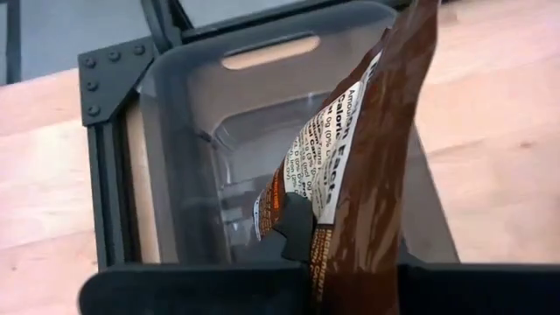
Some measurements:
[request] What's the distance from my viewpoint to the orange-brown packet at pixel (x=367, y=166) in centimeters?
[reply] 6.2 cm
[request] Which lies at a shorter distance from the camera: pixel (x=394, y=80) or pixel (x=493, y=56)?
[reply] Pixel (x=394, y=80)
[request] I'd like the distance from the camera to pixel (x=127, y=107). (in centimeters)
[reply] 22.9 cm
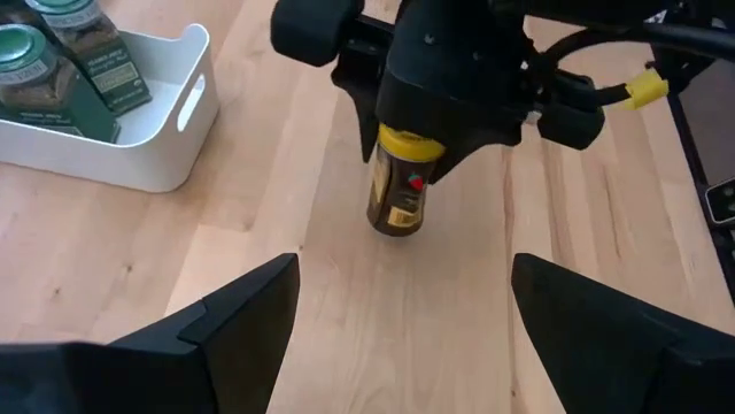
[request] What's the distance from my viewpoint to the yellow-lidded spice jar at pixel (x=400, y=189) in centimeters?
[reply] 26.4 cm
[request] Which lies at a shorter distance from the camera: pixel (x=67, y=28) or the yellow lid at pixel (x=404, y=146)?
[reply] The yellow lid at pixel (x=404, y=146)
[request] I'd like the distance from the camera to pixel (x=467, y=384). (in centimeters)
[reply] 29.5 cm
